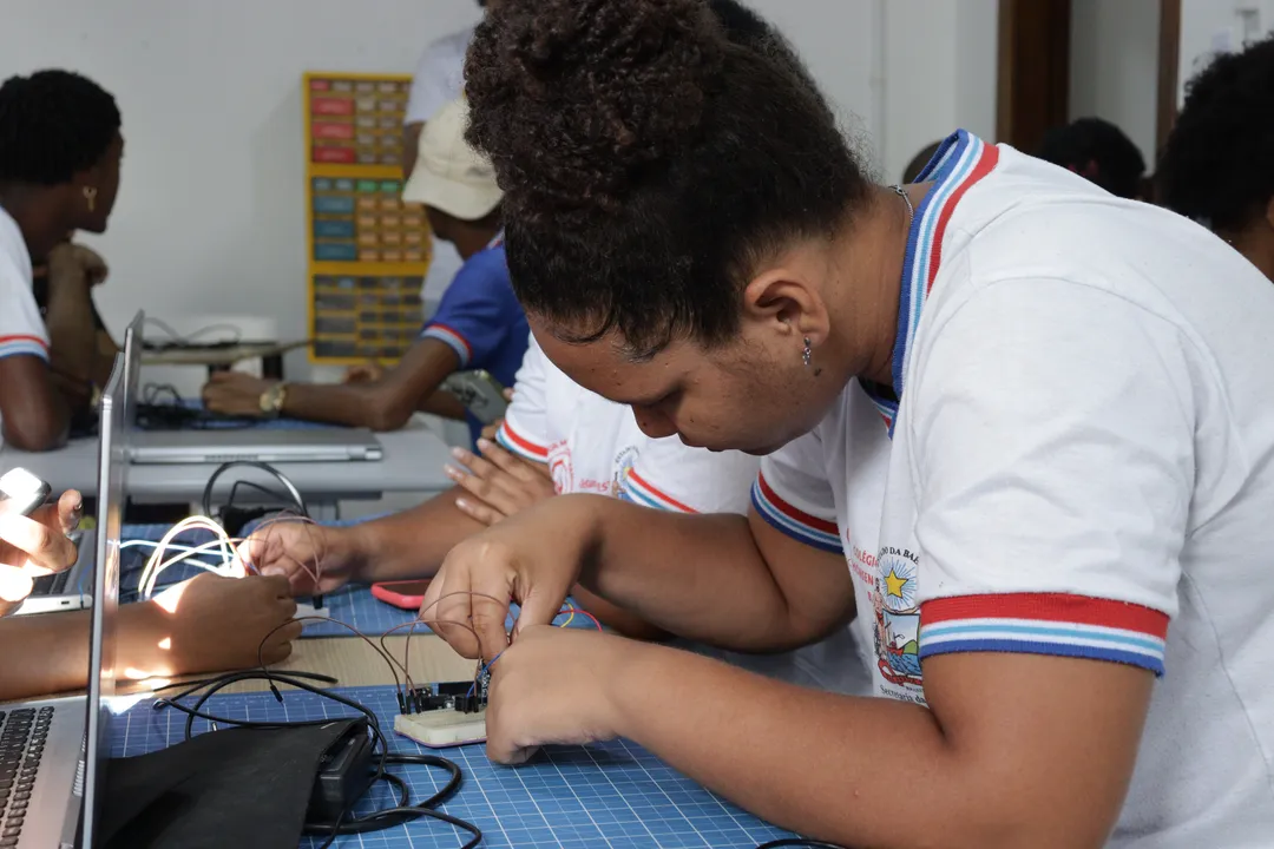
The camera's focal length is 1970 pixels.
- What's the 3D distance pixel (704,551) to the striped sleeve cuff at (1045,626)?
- approx. 0.60 metres
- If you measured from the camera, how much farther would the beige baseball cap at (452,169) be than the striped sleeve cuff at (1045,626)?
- approx. 1.93 metres
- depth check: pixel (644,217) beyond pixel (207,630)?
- no
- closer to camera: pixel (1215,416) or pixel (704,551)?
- pixel (1215,416)
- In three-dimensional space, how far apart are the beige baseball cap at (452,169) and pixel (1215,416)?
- approx. 2.06 metres
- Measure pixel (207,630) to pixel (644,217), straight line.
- approx. 0.71 metres
